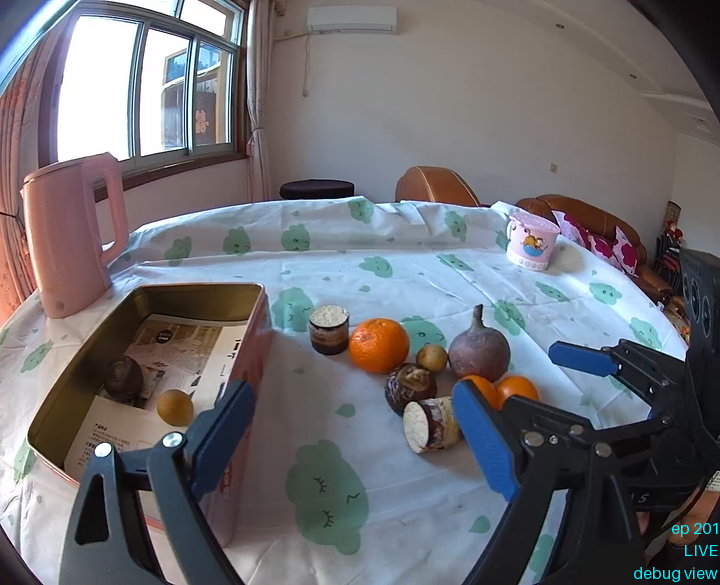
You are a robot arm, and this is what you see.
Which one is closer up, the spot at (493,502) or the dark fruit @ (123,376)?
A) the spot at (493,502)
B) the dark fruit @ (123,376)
A

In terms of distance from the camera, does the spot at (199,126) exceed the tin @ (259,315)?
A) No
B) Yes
B

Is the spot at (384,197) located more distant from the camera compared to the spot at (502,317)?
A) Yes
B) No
A

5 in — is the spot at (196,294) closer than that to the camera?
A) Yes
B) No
B

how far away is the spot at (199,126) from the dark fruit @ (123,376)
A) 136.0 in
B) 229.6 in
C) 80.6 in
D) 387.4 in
C

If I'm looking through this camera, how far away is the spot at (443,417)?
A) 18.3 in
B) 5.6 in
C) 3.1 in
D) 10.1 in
B

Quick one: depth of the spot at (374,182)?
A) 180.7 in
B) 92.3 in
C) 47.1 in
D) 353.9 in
B

